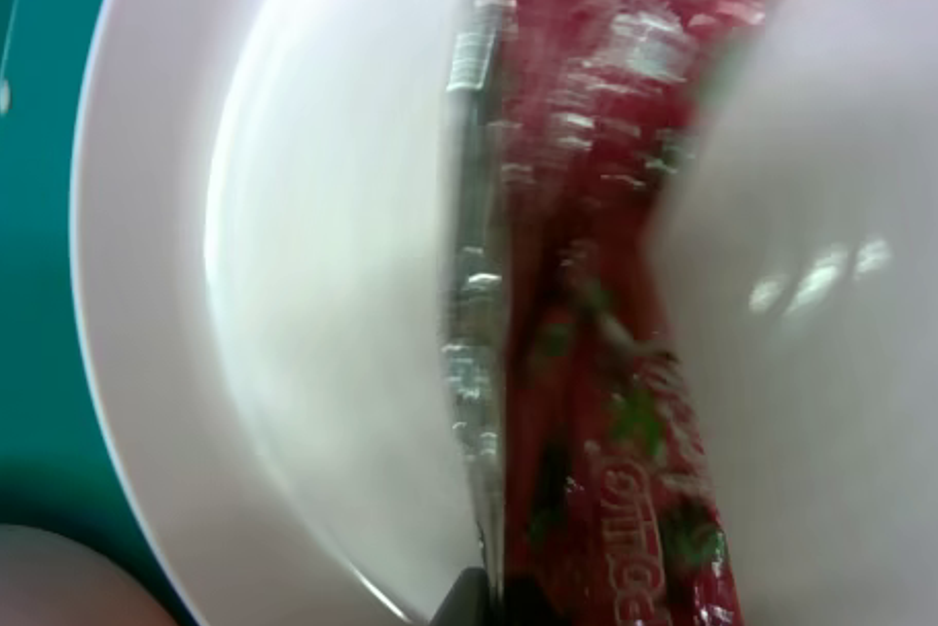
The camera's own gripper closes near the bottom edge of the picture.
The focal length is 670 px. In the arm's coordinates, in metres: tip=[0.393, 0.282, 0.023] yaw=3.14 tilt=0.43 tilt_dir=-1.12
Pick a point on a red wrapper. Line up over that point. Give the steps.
Red wrapper: at (614, 526)
Going straight down, the gripper lands at: (520, 556)
Error right in the image ≈ 0.017 m
Error up in the image ≈ 0.009 m
Image right, in the arm's axes = (cos(yaw), sin(yaw)) = (cos(3.14), sin(3.14)) = (-1.000, 0.002)
Image up, in the arm's axes = (-sin(yaw), cos(yaw)) = (-0.002, -1.000)
Move = error right × image right + error up × image up = 0.017 × (-1.000, 0.002) + 0.009 × (-0.002, -1.000) = (-0.017, -0.009) m
Target = tip + move = (0.393, 0.282) + (-0.017, -0.009) = (0.376, 0.273) m
Distance to move = √((-0.017)² + (-0.009)²) = 0.019 m
Already lined up (within 0.02 m)? 0.019 < 0.02, so yes
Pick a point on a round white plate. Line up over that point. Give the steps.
Round white plate: at (910, 250)
Going straight down, the gripper lands at: (520, 556)
Error right in the image ≈ 0.060 m
Error up in the image ≈ 0.051 m
Image right, in the arm's axes = (cos(yaw), sin(yaw)) = (cos(3.14), sin(3.14)) = (-1.000, 0.002)
Image up, in the arm's axes = (-sin(yaw), cos(yaw)) = (-0.002, -1.000)
Move = error right × image right + error up × image up = 0.060 × (-1.000, 0.002) + 0.051 × (-0.002, -1.000) = (-0.060, -0.051) m
Target = tip + move = (0.393, 0.282) + (-0.060, -0.051) = (0.333, 0.231) m
Distance to move = √((-0.060)² + (-0.051)²) = 0.079 m
Already lined up (within 0.02 m)? 0.079 ≥ 0.02, so no
